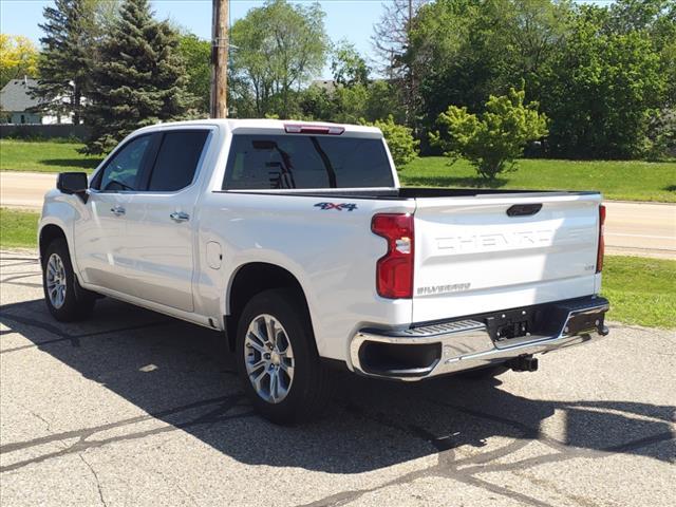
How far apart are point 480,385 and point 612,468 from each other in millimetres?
1535

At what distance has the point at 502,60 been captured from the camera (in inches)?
1987

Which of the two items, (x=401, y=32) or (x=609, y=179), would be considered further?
(x=401, y=32)

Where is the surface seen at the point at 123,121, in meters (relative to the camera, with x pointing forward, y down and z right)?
(36.47, -6.80, -11.11)

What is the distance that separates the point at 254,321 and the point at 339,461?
1.10 meters

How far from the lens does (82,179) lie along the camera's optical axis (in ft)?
21.4

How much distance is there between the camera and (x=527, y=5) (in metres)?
50.6

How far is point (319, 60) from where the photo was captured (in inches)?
2726

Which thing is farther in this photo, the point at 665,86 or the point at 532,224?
the point at 665,86

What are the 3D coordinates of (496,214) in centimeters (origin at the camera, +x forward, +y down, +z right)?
(410, -22, 92)

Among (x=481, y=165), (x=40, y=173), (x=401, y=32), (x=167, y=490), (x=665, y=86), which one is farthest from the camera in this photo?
(x=401, y=32)

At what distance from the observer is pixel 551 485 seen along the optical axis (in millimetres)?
3705

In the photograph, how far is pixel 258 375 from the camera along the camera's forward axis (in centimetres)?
466

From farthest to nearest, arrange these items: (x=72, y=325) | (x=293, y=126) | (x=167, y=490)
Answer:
1. (x=72, y=325)
2. (x=293, y=126)
3. (x=167, y=490)

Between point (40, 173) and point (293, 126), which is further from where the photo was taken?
point (40, 173)

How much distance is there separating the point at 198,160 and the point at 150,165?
704 millimetres

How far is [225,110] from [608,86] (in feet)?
121

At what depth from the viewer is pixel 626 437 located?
14.4 feet

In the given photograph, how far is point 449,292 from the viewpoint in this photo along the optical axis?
3.91 meters

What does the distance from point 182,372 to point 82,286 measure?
69.9 inches

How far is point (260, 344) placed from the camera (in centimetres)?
461

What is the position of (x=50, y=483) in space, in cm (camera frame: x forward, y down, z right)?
(373, 121, -152)

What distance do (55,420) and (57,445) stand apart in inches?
16.2
